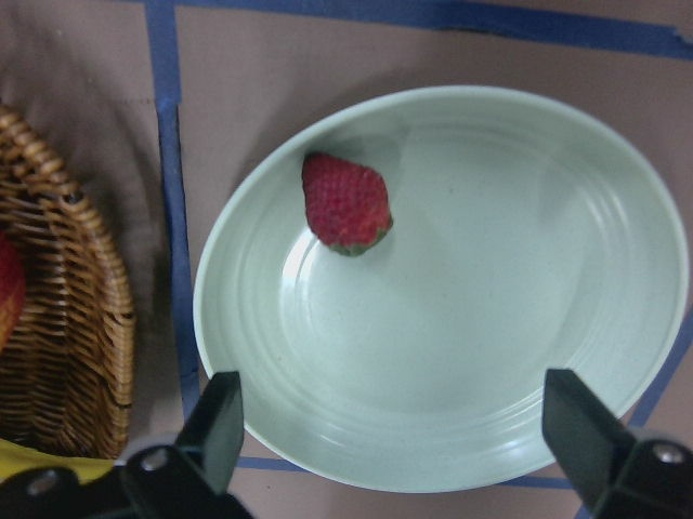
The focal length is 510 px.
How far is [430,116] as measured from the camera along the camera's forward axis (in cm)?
17.0

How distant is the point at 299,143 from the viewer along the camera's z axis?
0.549 ft

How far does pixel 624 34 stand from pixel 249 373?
0.199 meters

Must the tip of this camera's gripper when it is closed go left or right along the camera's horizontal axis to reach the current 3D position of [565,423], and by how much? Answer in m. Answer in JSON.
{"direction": "right", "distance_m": 0.042}

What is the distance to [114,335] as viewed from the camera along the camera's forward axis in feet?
0.640

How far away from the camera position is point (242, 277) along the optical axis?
8.08 inches

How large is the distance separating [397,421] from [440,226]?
110mm

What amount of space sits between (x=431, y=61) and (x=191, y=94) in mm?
87

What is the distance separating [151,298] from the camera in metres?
0.231

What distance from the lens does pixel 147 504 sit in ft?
0.280

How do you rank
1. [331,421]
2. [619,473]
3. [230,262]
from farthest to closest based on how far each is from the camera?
[331,421]
[230,262]
[619,473]

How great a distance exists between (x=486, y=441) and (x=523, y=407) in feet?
0.087

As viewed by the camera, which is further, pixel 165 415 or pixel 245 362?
pixel 165 415

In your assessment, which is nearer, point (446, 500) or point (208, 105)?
point (208, 105)

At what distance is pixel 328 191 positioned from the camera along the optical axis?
0.576 ft

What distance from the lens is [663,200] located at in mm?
176

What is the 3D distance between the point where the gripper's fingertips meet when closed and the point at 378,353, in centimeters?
7.8

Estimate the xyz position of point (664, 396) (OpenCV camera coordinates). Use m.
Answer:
(0.161, 0.072, 0.262)

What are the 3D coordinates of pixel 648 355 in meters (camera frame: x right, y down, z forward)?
(0.126, 0.042, 0.218)

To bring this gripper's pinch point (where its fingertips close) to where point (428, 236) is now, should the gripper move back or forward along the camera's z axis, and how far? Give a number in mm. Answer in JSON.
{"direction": "forward", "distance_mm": 47}

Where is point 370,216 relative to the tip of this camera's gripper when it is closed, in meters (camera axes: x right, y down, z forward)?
(-0.006, -0.053, 0.017)

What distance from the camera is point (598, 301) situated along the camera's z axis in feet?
0.710

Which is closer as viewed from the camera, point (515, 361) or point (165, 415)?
point (515, 361)

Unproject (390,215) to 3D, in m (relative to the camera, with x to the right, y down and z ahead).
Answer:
(0.013, -0.015, 0.185)

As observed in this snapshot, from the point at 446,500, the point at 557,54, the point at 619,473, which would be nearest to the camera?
the point at 619,473

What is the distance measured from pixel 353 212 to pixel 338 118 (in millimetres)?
32

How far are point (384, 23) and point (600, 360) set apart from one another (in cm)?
17.1
